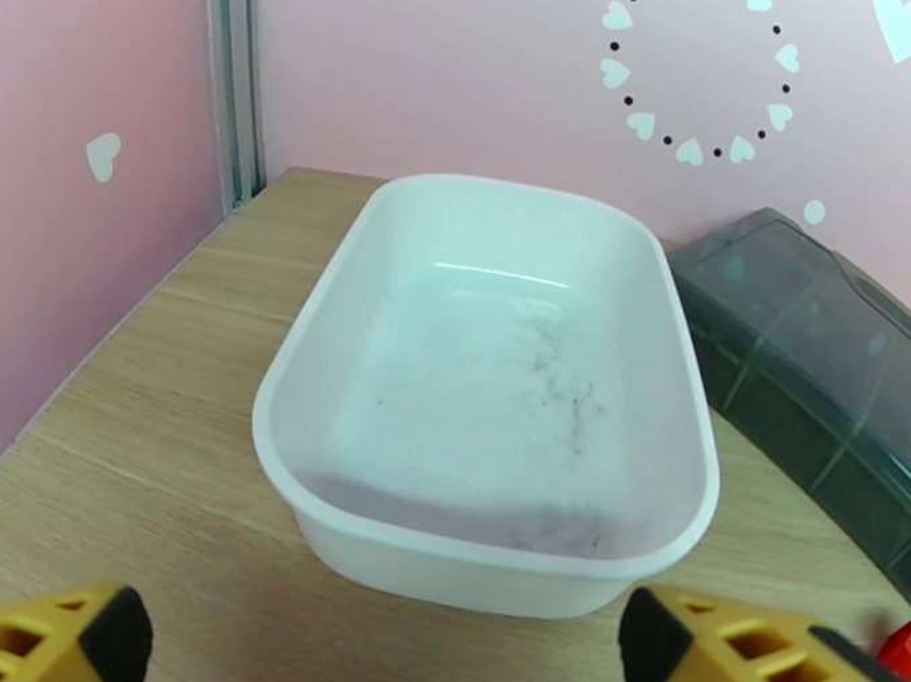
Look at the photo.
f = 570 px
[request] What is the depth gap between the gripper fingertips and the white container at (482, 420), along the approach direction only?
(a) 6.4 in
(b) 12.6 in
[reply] a
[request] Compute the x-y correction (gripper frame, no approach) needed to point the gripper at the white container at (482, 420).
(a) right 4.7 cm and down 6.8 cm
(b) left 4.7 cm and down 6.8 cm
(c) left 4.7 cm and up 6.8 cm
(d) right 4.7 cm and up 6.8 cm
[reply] a
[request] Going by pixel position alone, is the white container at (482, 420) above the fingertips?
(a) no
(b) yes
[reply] b
